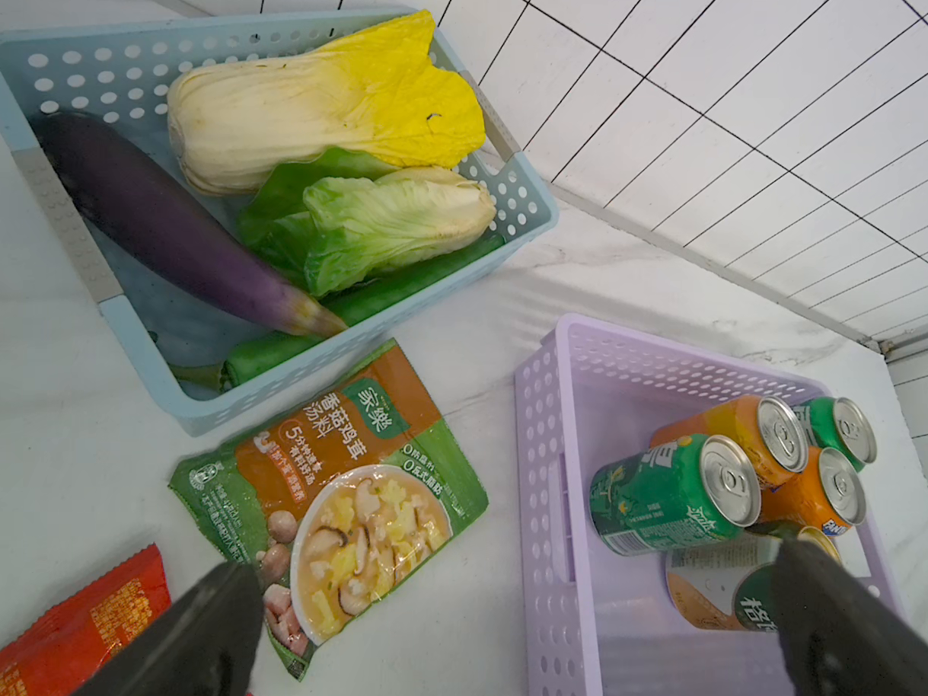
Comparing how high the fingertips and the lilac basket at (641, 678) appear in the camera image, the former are higher.
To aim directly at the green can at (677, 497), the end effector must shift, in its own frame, down.
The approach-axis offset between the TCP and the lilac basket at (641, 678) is 15 cm.
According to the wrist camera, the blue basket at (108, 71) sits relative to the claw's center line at 6 cm up.
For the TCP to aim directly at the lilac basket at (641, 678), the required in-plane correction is 11 cm right and 32 cm down.
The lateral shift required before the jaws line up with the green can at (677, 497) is 12 cm right.
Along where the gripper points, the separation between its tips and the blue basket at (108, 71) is 25 cm.
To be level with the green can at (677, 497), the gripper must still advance 18 cm.
